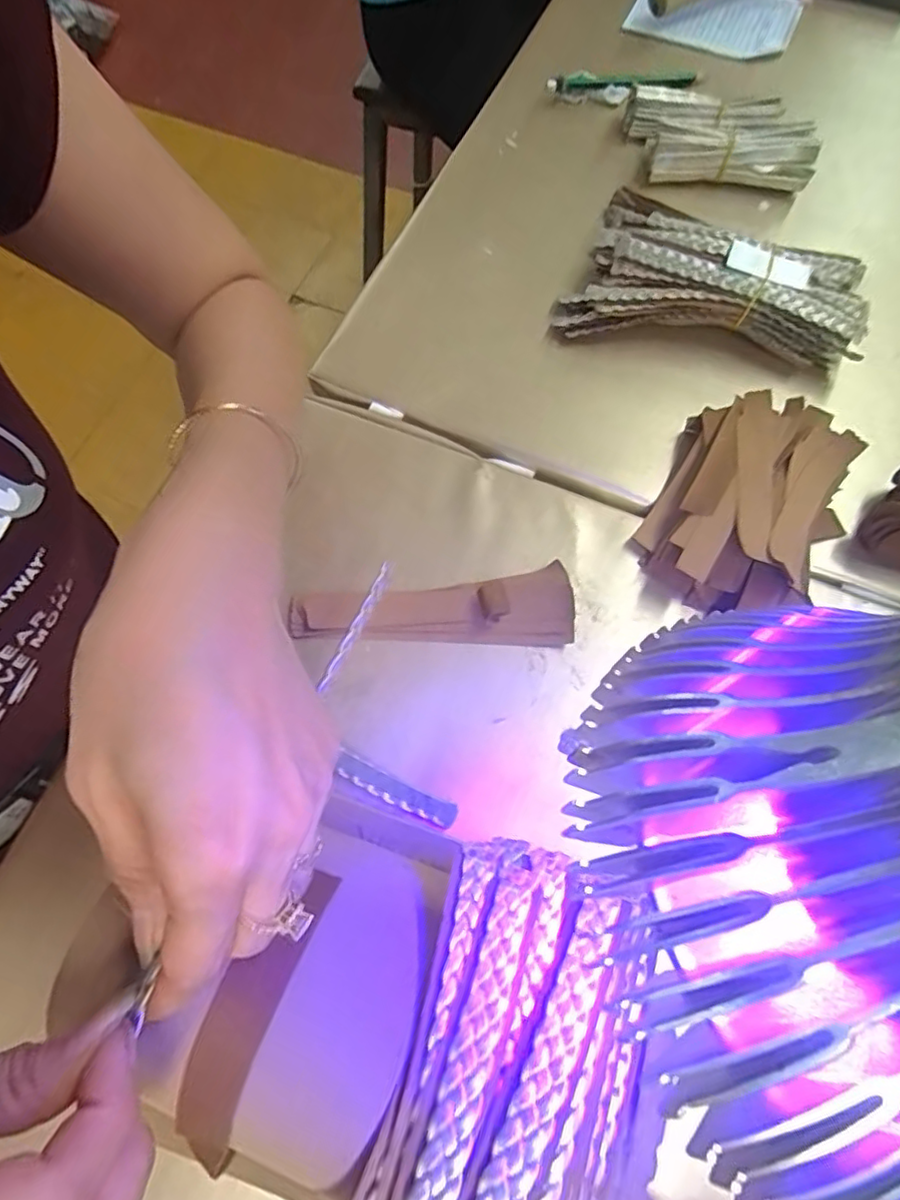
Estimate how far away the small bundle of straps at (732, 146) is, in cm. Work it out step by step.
Endpoints: (621, 132), (820, 149)
Physical span ≈ 15.0 cm
Apparent span = sqrt((820 - 621)^2 + (149 - 132)^2) = 200 px
Focal length ≈ 620 px
Depth = focal length * physical span / apparent span = 620 * 15.0 / 200 = 46.5 cm
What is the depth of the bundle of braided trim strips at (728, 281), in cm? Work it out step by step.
Endpoints: (559, 299), (863, 339)
Physical span ≈ 20.7 cm
Apparent span = sqrt((863 - 559)^2 + (339 - 299)^2) = 307 px
Depth = focal length * physical span / apparent span = 620 * 20.7 / 307 = 41.8 cm
